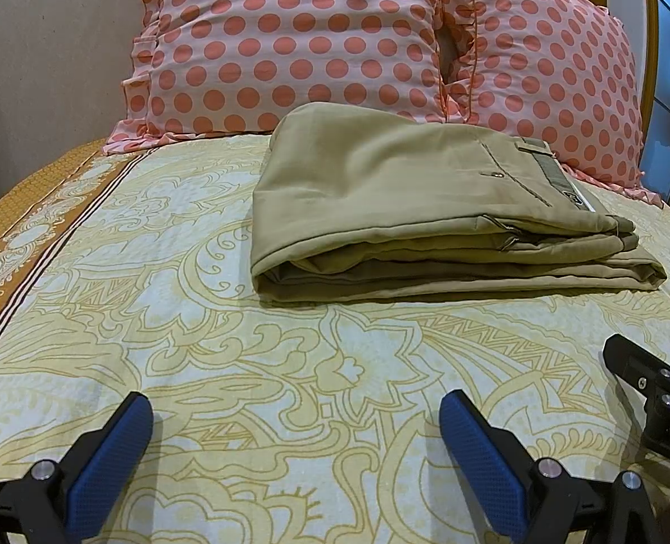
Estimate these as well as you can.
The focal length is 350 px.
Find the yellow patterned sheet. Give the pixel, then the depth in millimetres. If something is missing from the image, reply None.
(186, 328), 139 mm

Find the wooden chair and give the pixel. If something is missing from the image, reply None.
None

